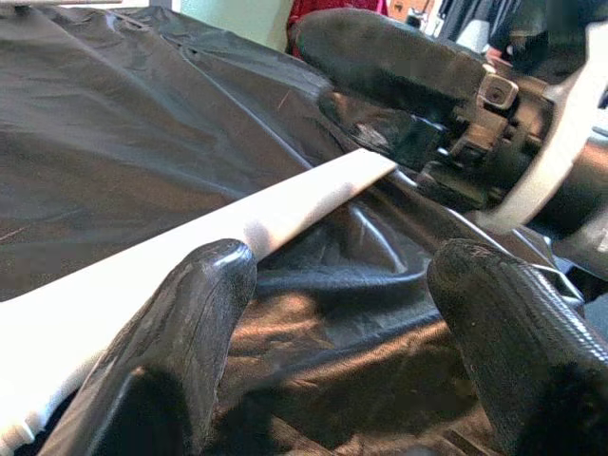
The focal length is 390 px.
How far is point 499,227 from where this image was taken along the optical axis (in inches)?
6.03

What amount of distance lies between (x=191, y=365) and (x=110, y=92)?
362mm

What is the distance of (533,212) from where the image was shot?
139 mm

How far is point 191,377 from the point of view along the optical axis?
0.210 ft

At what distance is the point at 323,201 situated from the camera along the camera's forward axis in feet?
0.763

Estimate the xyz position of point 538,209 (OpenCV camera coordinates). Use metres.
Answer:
(0.082, -0.006, 0.138)

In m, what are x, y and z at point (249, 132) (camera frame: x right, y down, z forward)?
(-0.054, -0.086, 0.350)

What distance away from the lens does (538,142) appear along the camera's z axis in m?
0.131

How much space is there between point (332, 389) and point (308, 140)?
26.1 cm

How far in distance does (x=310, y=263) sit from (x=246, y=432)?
9.2cm

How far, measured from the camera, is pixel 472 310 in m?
0.081

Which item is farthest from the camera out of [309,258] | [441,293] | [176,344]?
[309,258]

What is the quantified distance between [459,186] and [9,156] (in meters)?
0.257

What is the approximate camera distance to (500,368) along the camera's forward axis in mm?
70

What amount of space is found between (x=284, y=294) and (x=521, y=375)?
0.124 metres

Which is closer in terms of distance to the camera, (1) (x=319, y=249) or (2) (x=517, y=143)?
(2) (x=517, y=143)

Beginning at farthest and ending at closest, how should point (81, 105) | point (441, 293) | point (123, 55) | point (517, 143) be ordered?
point (123, 55) → point (81, 105) → point (517, 143) → point (441, 293)

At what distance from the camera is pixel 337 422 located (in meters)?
0.143

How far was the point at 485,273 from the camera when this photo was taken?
0.078 metres

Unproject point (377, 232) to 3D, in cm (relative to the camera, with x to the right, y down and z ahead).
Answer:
(4.4, 0.3, 25.0)

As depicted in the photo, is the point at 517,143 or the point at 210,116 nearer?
the point at 517,143

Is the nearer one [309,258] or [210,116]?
[309,258]

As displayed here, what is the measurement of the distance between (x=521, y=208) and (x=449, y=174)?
0.028 m
